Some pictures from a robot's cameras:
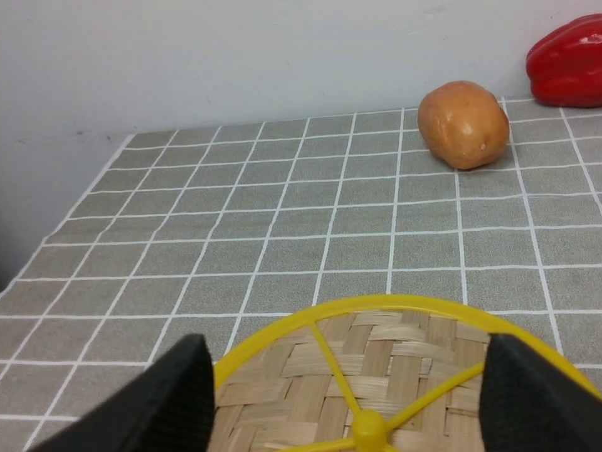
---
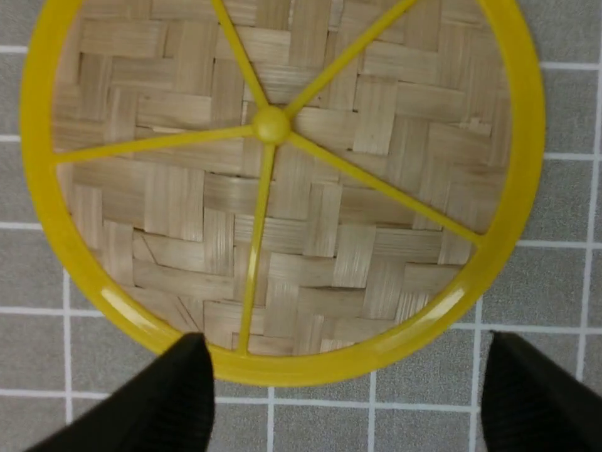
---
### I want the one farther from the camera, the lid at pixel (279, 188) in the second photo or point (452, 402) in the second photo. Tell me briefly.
I think point (452, 402) in the second photo.

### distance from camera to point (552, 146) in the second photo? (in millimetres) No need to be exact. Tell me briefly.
It's 241 millimeters away.

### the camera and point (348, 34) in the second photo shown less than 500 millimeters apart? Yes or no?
yes

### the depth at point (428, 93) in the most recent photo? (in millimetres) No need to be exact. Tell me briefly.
Its depth is about 215 millimeters.

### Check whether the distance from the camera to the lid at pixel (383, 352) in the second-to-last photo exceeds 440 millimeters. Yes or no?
no

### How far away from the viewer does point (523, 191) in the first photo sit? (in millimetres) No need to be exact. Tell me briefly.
Somewhere near 429 millimeters.

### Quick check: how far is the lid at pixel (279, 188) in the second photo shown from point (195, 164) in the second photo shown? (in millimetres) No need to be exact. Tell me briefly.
34 millimeters or so.

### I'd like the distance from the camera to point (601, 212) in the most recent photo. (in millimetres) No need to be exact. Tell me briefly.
239 millimeters, roughly.

